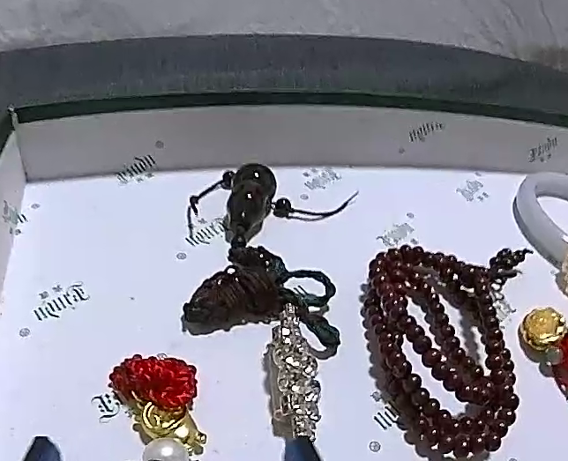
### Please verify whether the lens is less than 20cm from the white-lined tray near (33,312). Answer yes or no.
yes

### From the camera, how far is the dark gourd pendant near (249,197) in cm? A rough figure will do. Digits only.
19

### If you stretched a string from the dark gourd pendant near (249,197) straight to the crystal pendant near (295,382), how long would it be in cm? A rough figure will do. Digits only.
7

